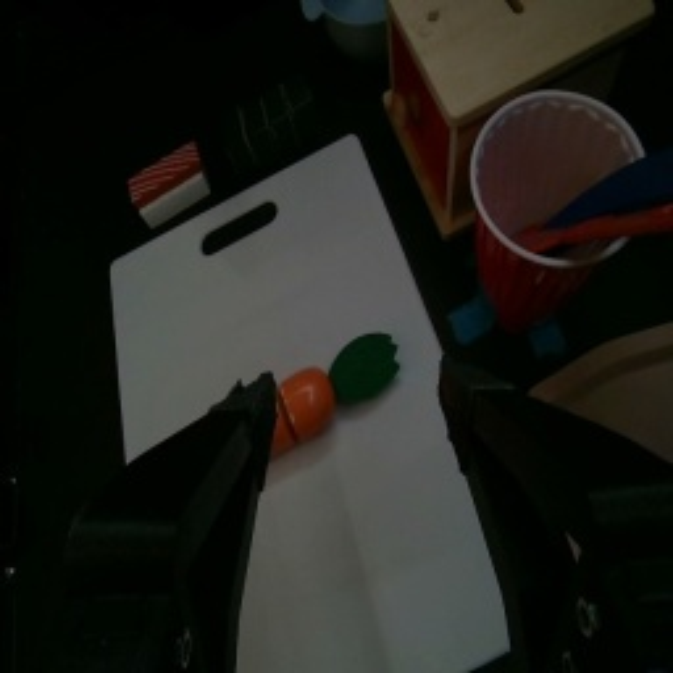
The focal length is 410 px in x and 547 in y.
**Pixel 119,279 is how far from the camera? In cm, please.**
41.1 cm

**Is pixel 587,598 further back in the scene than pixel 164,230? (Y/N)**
N

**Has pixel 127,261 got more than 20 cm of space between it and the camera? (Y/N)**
Y

